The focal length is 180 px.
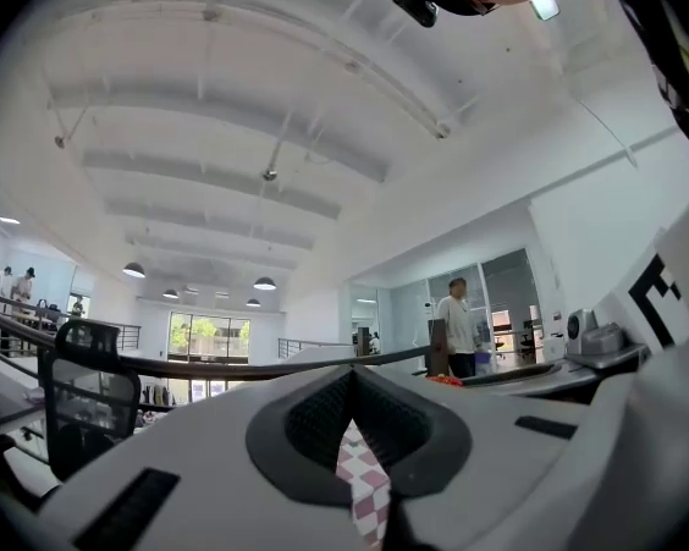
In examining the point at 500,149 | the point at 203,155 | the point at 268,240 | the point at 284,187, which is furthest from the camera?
the point at 268,240

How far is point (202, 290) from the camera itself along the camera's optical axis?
210.90 inches

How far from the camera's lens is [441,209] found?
191.5cm

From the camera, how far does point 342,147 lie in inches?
93.34

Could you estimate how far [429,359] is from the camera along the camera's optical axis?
162.7cm

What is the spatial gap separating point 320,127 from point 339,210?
2.00 meters

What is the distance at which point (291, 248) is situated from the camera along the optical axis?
497.2cm

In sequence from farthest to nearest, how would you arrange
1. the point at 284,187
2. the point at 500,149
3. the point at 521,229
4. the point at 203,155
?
the point at 284,187, the point at 203,155, the point at 521,229, the point at 500,149

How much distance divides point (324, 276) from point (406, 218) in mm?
2393

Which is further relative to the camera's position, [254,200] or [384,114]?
[254,200]

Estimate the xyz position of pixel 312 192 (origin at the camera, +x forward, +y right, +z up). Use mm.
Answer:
(3377, -633, 1609)

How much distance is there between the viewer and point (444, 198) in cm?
188.7

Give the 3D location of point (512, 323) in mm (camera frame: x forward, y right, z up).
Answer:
(2618, 3107, -882)

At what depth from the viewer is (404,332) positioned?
172.92 inches

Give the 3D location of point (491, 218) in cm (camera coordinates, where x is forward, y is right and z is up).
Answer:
(153.5, 150.3, 59.9)

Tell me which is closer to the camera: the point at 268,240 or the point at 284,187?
the point at 284,187

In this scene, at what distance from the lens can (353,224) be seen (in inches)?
136.04

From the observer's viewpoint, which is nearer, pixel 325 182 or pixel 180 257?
pixel 325 182

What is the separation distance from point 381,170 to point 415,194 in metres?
0.91

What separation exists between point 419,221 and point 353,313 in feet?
9.67

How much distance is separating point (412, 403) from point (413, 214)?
2522 mm

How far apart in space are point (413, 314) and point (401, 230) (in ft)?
8.56

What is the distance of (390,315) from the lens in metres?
4.78
